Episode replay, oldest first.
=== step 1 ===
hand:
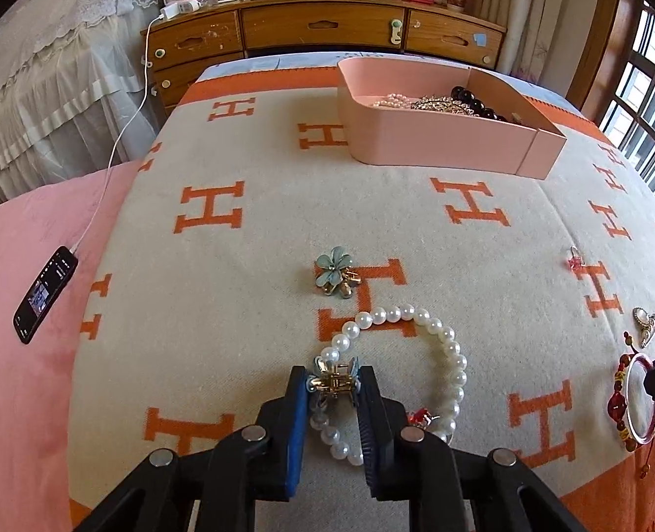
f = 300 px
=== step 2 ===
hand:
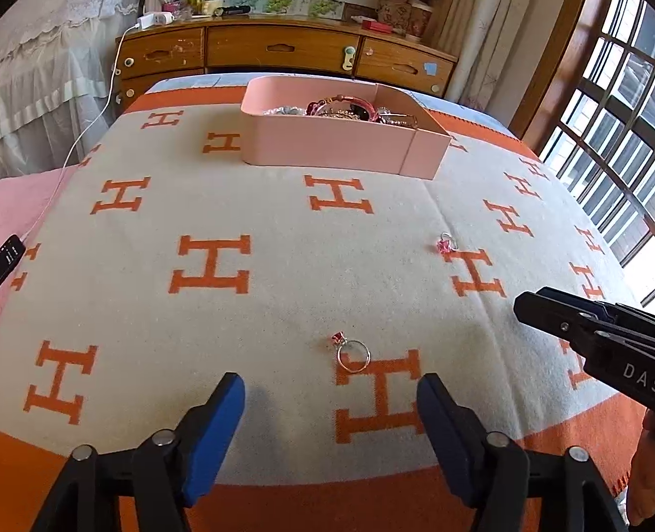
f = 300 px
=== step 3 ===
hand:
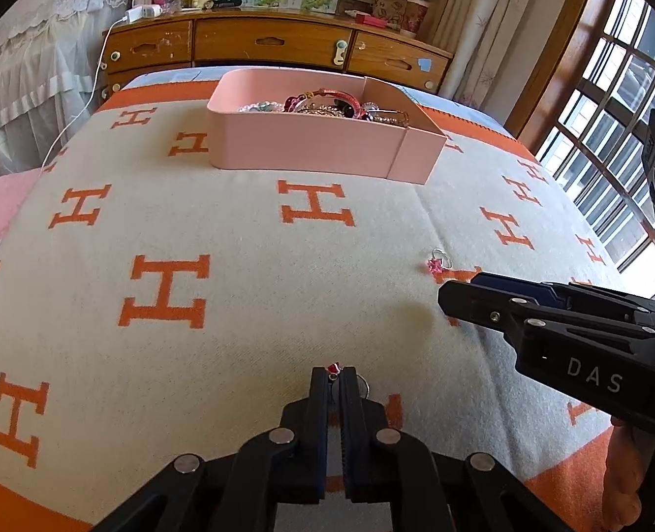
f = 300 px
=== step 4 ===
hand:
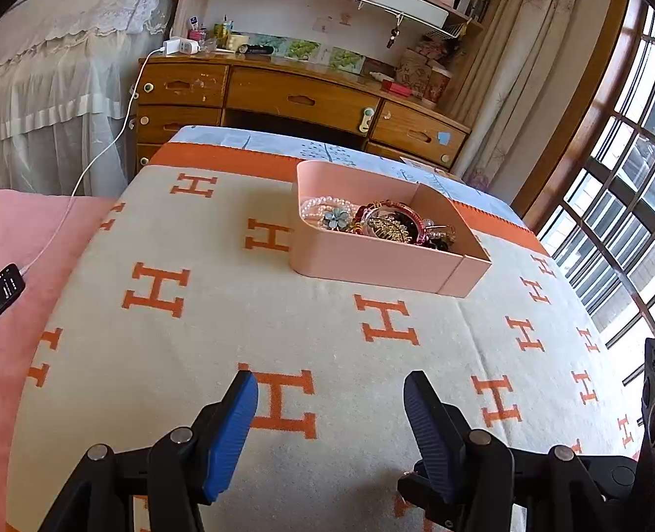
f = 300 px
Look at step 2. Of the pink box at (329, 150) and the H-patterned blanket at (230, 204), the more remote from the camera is the pink box.
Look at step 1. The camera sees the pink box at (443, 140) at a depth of 0.19 metres.
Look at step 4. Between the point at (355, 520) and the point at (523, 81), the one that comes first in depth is the point at (355, 520).
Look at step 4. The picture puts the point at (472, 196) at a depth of 0.53 metres.
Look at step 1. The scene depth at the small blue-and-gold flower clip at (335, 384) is 0.12 metres.
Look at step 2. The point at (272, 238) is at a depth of 0.19 metres.
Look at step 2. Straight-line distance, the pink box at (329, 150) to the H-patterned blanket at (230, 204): 0.09 metres.
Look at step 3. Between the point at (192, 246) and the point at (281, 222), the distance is 0.05 metres.
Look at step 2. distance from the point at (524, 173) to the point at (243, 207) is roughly 0.38 metres
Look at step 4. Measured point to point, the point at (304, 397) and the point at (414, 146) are 1.01 metres apart.
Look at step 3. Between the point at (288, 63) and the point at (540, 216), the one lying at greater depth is the point at (288, 63).
